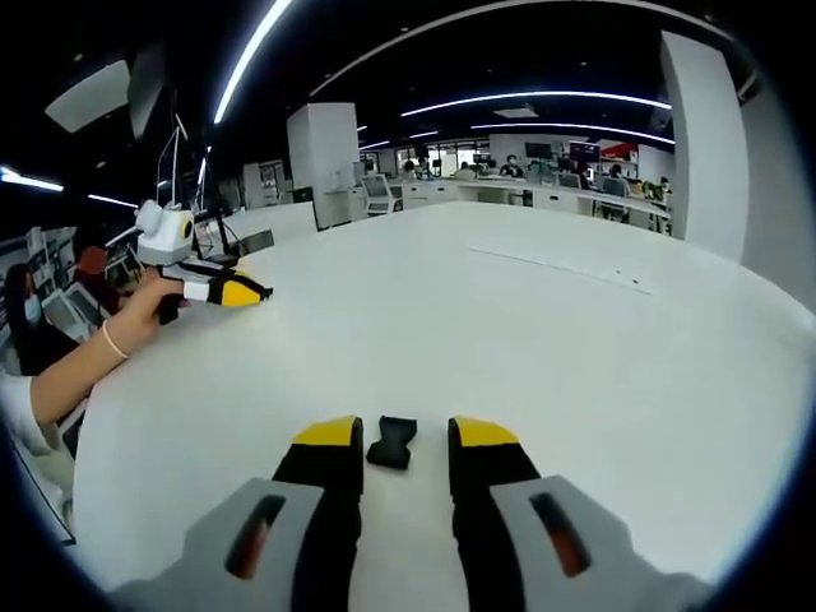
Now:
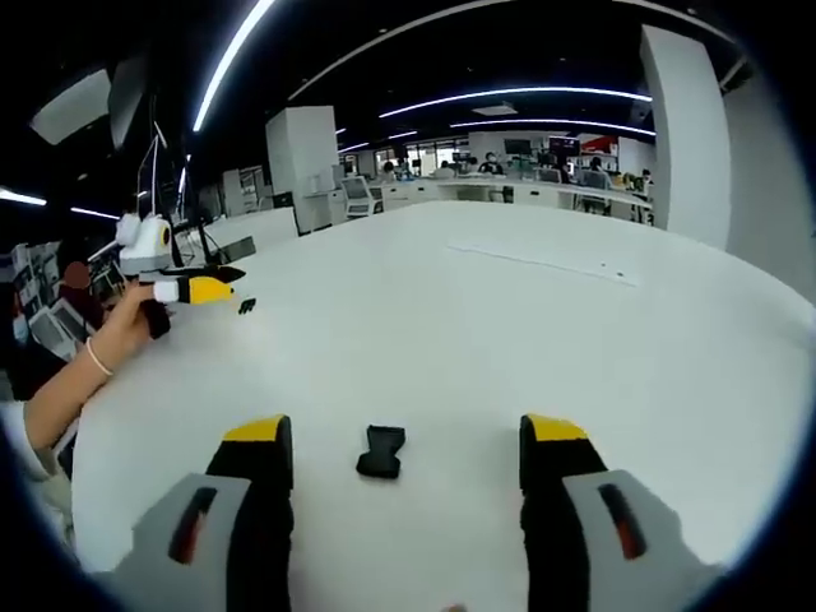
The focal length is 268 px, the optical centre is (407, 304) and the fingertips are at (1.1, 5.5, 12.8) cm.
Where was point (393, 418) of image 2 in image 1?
[404, 411]
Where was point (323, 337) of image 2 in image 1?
[342, 328]
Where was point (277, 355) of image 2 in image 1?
[295, 345]
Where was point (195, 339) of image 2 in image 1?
[213, 328]
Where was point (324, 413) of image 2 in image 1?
[338, 403]
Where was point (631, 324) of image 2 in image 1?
[644, 328]
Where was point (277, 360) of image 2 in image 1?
[295, 350]
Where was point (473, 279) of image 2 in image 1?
[493, 277]
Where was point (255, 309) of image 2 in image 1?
[272, 298]
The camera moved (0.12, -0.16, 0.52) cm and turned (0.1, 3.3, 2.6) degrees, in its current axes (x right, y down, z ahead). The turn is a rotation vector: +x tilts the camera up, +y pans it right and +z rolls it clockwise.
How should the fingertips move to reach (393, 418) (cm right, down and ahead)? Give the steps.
Match in image 1: (404, 411)
Lens distortion: small
With the camera's turn undone = (404, 411) rotated by (-0.1, -3.3, -2.6) degrees = (393, 412)
Disparity in y = 412 − 418 = -6 px, too small to triangulate
Depth by eye ≈ 13.9 cm
Right of the camera ≈ -0.8 cm
Down from the camera ≈ 6.3 cm
Offset = (right, down, depth) − fingertips = (-0.8, 6.3, 13.9) − (1.1, 5.5, 12.8) = (-1.9, 0.8, 1.1) cm
Would the fingertips close on that exact spot? maybe
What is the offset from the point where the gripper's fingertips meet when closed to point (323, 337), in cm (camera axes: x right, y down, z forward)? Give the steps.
Match in image 1: (342, 328)
Lens distortion: small
With the camera's turn undone = (342, 328) rotated by (-0.1, -3.3, -2.6) degrees = (327, 332)
Disparity in y = 332 − 337 = -5 px, too small to triangulate
Depth by eye ≈ 22.0 cm
Right of the camera ≈ -7.2 cm
Down from the camera ≈ 2.8 cm
Offset = (right, down, depth) − fingertips = (-7.2, 2.8, 22.0) − (1.1, 5.5, 12.8) = (-8.3, -2.7, 9.2) cm
Would the fingertips close on that exact spot? no
